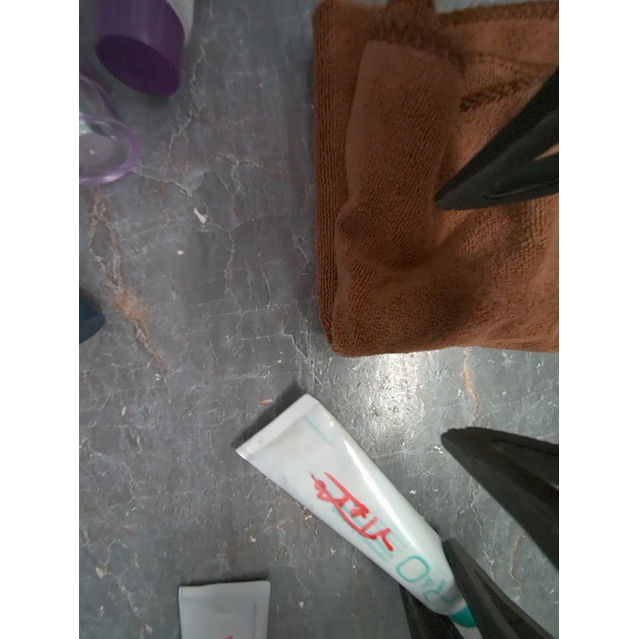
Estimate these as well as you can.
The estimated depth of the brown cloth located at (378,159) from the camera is 105 millimetres.
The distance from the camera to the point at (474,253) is 115 millimetres.
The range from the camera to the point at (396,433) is 162 millimetres.
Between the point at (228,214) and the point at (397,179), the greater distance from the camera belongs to the point at (228,214).
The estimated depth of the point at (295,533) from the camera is 162 millimetres.
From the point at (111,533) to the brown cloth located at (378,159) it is 227 millimetres.
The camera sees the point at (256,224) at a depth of 135 millimetres.
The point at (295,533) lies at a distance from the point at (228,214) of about 187 millimetres.
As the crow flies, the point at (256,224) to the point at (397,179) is 66 millimetres.
